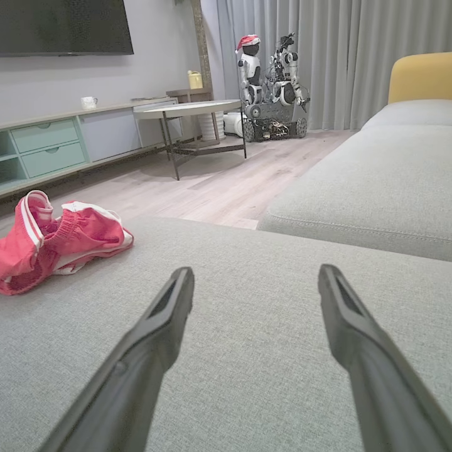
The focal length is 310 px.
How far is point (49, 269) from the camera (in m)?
0.420
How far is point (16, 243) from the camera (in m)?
0.394
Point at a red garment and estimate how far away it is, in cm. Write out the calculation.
Position in the image: (48, 245)
Opposite edges: (17, 206), (45, 278)
Apparent size = sqrt((45 - 17)^2 + (278 - 206)^2) = 77 px
True size ≈ 10.7 cm
Depth = focal length * true size / apparent size = 310 * 10.7 / 77 = 43.1 cm
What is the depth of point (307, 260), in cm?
40.5
